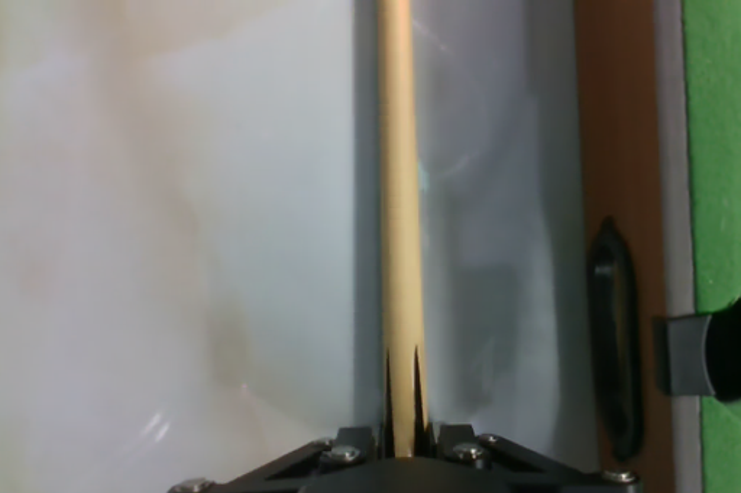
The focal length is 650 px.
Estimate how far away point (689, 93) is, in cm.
18.7
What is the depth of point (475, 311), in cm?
26.2
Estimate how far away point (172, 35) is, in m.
0.247
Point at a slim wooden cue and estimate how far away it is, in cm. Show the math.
Position in the image: (404, 320)
Edges: (382, 228), (418, 227)
Size in the image = sqrt((418 - 382)^2 + (228 - 227)^2) = 36 px
Actual size: about 1.3 cm
Depth = focal length * actual size / size in the image = 650 * 1.3 / 36 = 23.5 cm
